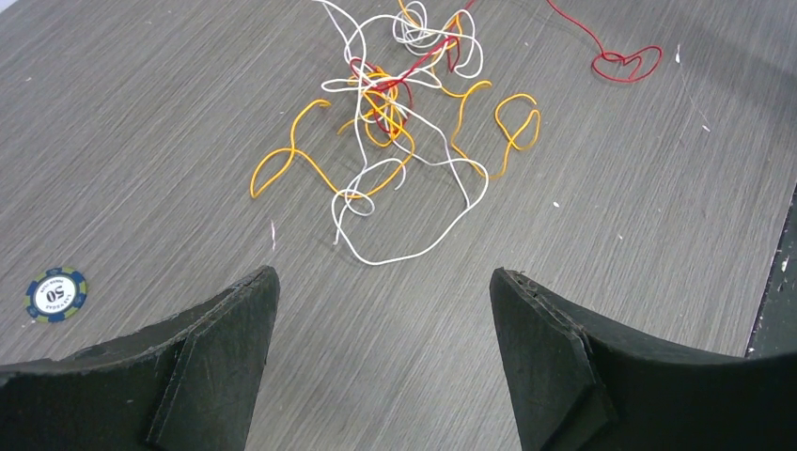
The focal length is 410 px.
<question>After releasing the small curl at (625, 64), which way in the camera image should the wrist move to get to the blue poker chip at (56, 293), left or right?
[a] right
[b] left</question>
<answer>b</answer>
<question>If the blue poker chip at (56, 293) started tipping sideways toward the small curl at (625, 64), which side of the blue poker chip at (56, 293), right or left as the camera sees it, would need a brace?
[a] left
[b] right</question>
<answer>b</answer>
